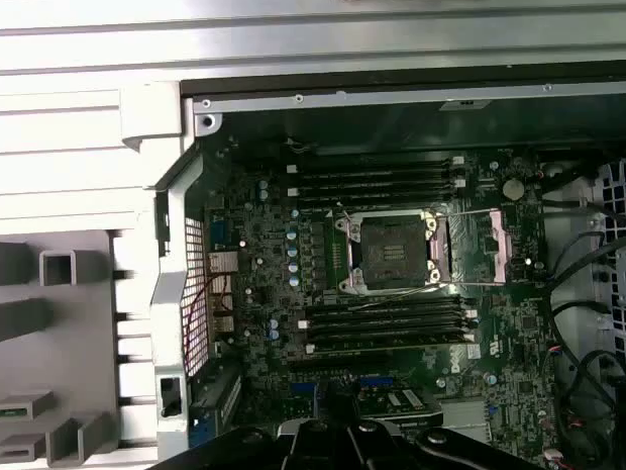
Please tell me whether the point at <509, 123> or the socket located at <391, 249> is farther from the camera.
That's the socket located at <391, 249>.
From this vantage point, how far off is the point at <181, 224>? Roughly is fine.
Depth: 23 cm.
Find out if the point at <490, 69> is farther than 11 cm from the camera
Yes or no?
Yes.
